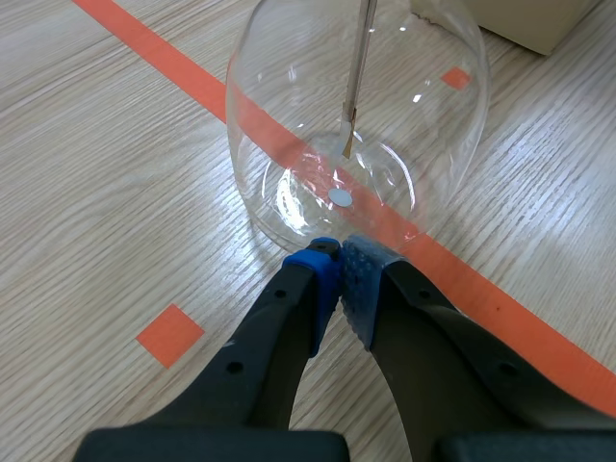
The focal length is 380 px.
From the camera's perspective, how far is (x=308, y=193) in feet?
0.592

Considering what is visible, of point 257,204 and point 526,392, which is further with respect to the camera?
point 257,204

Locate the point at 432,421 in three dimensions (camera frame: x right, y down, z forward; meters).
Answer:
(0.026, 0.039, 0.081)

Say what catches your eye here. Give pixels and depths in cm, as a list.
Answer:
- flask (405, 107): 21.3 cm

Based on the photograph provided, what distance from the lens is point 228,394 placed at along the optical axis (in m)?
0.061

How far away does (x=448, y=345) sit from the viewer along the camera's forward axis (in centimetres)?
7.3

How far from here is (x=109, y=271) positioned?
0.167m

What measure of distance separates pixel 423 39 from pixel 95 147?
208 mm

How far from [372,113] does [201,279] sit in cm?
12.9

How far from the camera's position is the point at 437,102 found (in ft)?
0.707

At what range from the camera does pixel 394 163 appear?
19.2 centimetres

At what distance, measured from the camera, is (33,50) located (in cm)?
23.8

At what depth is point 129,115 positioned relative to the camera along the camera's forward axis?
212 millimetres

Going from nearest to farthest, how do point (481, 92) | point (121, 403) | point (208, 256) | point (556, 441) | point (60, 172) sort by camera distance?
point (556, 441)
point (121, 403)
point (208, 256)
point (60, 172)
point (481, 92)

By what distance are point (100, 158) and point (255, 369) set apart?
17.8 cm

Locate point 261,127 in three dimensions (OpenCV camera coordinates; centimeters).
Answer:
(-2.6, -5.9, 20.0)

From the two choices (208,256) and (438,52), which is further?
(438,52)

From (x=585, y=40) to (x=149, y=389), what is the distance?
31.8 centimetres
